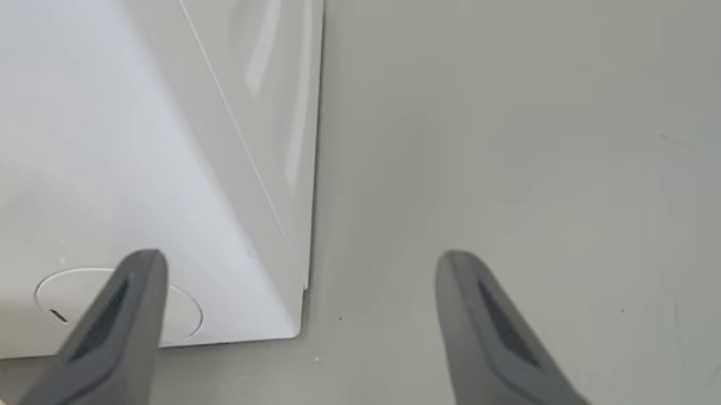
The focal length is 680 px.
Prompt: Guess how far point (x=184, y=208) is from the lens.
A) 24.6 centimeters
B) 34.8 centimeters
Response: B

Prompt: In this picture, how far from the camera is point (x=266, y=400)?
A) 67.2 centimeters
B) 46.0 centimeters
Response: B

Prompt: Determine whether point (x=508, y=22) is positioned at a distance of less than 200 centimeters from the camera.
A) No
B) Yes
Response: B

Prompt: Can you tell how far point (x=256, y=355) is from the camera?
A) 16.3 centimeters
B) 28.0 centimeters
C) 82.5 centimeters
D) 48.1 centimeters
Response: D

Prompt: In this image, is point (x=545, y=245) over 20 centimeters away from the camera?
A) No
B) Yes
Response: B

